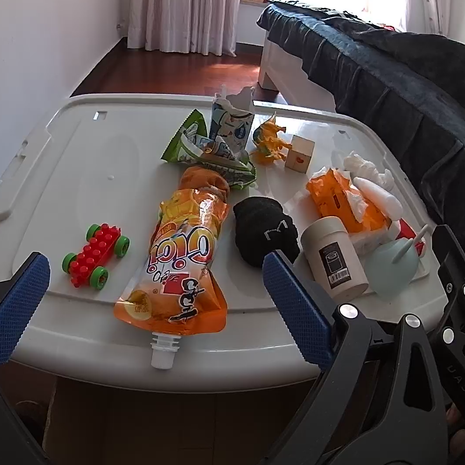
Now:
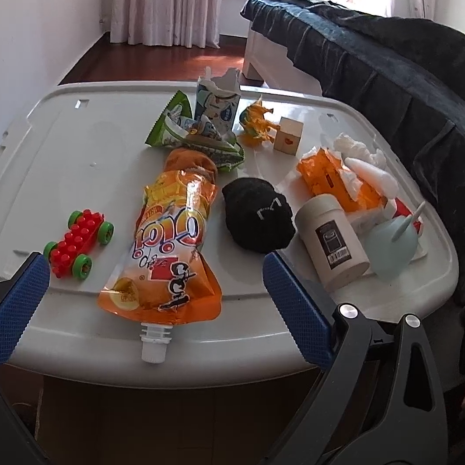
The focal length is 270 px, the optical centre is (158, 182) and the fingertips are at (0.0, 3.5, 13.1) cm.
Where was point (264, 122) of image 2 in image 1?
[277, 141]
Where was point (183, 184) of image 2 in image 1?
[196, 203]
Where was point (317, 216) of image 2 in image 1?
[321, 238]
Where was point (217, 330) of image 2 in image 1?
[222, 341]
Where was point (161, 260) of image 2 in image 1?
[174, 275]
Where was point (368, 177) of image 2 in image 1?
[374, 199]
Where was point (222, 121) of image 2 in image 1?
[236, 139]
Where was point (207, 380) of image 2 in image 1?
[211, 386]
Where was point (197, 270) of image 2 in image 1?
[205, 286]
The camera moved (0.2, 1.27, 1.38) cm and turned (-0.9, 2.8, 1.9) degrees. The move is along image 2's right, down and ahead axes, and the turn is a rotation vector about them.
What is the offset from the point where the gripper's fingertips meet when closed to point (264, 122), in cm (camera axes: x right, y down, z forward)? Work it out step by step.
In image 1: (277, 141)
Lens distortion: too large to triangulate
Depth by eye ~ 32.9 cm
Right of the camera ~ 13.9 cm
Down from the camera ~ -7.9 cm
From the fingertips = (right, down, depth) - fingertips = (13.9, -7.9, 32.9) - (0.0, 3.5, 13.1) = (13.9, -11.4, 19.8) cm
If I closed now, would that point be between the fingertips? no
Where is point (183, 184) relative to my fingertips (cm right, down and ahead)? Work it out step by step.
In image 1: (196, 203)
Lens distortion: small
With the camera's turn undone = (196, 203) rotated by (0.9, -2.8, -1.9) degrees = (183, 198)
Disparity in y = 198 - 184 = 14 px
Pixels from centre = 198 - 182 = 16 px
Depth = (focal length * move down - pixels from centre * move ahead) / disparity = (270 * 1.27 - 16 * 1.38) / 14 = (342.9 - 22.08) / 14 = 320.82 / 14 = 22.9 cm
Right of the camera = (x - centre x) * depth / focal length = (183 - 158) * 22.9 / 270 = 2.1 cm
Down from the camera = (y - centre y) * depth / focal length = (184 - 182) * 22.9 / 270 = 0.2 cm
From the fingertips = (right, down, depth) - fingertips = (2.1, 0.2, 22.9) - (0.0, 3.5, 13.1) = (2.1, -3.3, 9.8) cm
If I closed now, would that point be between the fingertips? no
